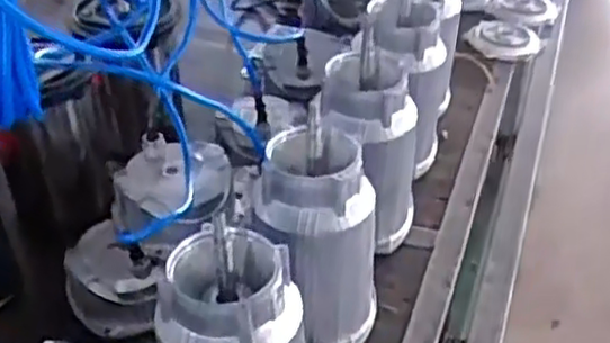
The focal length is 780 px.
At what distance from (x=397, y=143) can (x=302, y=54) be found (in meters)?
0.277

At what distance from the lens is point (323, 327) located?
783mm

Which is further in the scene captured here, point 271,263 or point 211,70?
point 211,70

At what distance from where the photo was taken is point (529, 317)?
6.516ft

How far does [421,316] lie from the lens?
2.766 feet

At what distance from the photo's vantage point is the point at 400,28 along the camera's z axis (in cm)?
95.2

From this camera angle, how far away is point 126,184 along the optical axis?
0.825m

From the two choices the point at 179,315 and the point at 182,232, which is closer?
the point at 179,315

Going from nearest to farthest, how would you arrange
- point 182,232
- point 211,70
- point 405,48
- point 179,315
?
point 179,315
point 182,232
point 405,48
point 211,70

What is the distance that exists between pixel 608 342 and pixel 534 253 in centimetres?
30.3

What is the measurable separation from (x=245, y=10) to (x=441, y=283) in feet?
2.522

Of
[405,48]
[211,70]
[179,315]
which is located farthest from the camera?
[211,70]

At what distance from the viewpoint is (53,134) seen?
0.987 metres

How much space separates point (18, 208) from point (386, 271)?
0.488 m

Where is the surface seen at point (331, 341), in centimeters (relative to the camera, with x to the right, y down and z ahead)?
(2.7, 17.6, 79.3)

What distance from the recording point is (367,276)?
79.2 centimetres

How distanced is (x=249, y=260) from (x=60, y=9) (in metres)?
1.133

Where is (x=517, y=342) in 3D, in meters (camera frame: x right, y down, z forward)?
(0.540, 0.435, 1.939)

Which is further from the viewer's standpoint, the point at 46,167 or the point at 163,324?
the point at 46,167

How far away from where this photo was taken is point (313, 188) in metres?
0.703

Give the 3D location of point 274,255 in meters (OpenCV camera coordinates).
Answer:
(-0.024, 0.066, 0.607)

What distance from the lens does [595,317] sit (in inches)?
80.85

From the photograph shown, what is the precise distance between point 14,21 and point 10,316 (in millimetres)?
440
